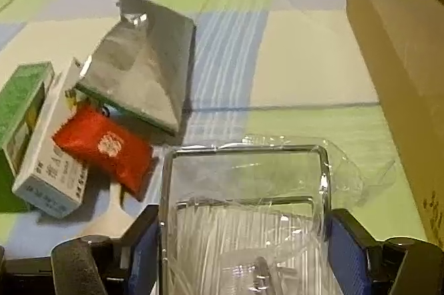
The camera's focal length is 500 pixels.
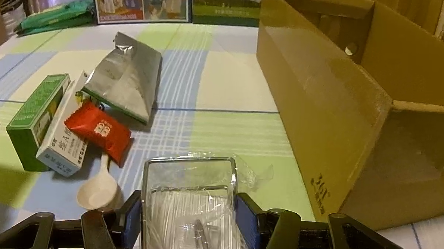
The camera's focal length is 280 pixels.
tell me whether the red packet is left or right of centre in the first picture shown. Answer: Left.
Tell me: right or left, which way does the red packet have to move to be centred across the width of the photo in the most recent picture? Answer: Right.
